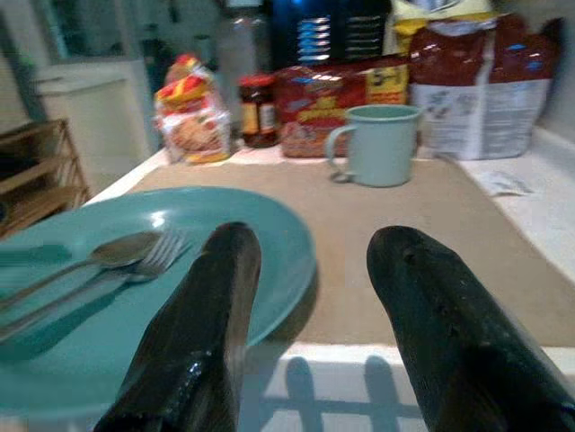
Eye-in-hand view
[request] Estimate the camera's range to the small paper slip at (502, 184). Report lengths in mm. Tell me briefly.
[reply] Roughly 391 millimeters from the viewpoint.
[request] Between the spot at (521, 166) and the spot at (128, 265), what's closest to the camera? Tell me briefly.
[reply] Going with the spot at (128, 265).
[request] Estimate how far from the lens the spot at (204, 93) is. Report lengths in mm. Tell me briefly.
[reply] Somewhere near 494 millimeters.
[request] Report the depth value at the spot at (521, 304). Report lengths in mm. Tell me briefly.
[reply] That's 229 millimeters.
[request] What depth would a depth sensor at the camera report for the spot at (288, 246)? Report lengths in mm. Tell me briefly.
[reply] Maybe 250 millimeters.
